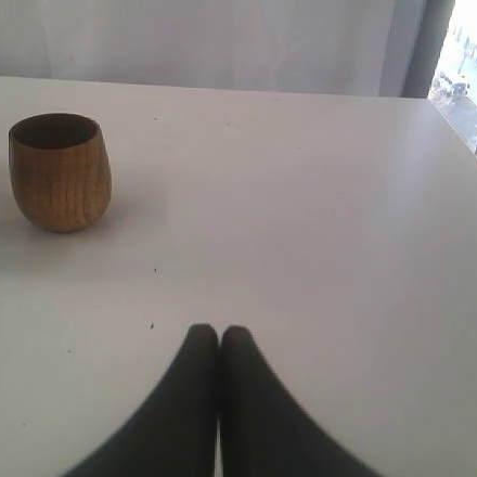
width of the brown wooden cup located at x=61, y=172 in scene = 0.079 m
